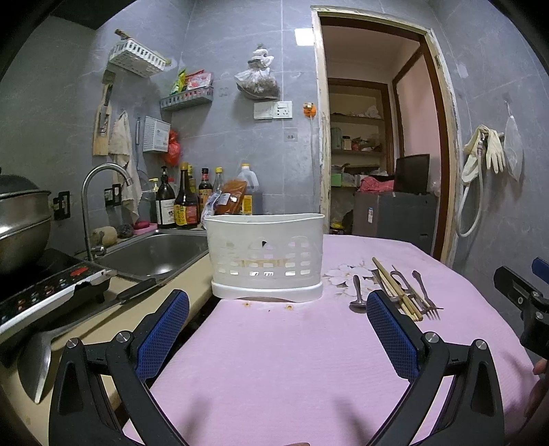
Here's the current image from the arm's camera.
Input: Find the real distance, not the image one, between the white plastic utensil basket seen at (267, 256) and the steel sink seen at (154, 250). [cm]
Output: approximately 60.4 cm
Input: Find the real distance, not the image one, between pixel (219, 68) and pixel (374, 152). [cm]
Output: approximately 173.5 cm
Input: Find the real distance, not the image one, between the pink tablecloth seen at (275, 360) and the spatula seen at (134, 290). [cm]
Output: approximately 23.8 cm
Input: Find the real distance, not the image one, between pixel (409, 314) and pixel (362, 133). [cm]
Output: approximately 220.1 cm
